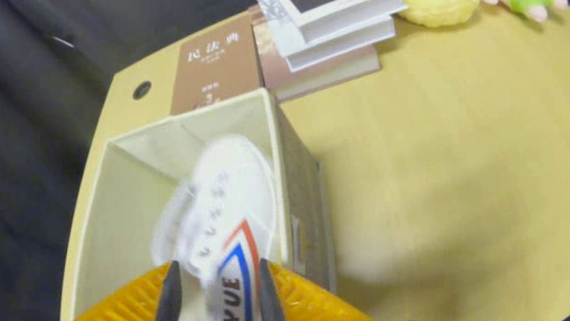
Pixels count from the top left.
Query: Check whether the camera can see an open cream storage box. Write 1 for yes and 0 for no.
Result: 1
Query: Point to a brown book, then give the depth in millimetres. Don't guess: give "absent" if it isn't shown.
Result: column 217, row 71, 488 millimeters
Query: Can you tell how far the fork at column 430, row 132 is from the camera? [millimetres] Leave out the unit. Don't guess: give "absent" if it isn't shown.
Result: absent
